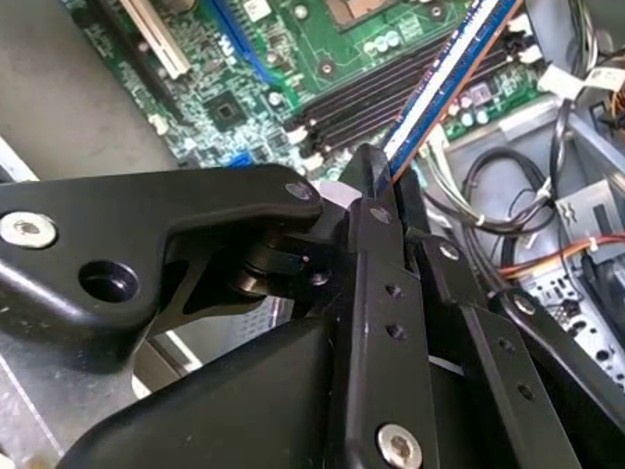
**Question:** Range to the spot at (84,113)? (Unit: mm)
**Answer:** 313 mm

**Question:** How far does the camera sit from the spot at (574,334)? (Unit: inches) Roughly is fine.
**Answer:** 15 in

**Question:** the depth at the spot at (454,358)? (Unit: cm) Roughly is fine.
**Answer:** 10 cm

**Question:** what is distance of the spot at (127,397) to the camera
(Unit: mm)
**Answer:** 72 mm

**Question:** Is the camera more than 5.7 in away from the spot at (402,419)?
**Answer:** no

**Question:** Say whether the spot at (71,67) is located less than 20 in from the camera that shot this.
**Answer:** yes

